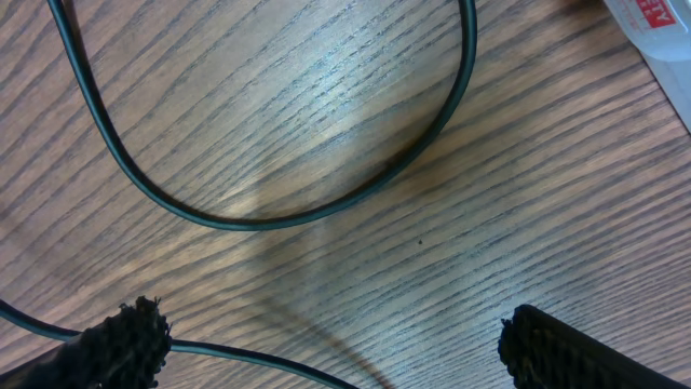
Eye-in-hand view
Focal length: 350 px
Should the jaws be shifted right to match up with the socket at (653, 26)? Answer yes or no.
yes
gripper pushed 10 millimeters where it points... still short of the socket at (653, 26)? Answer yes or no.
yes
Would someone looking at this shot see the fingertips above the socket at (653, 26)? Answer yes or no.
no
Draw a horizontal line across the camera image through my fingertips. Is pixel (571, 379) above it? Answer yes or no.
no
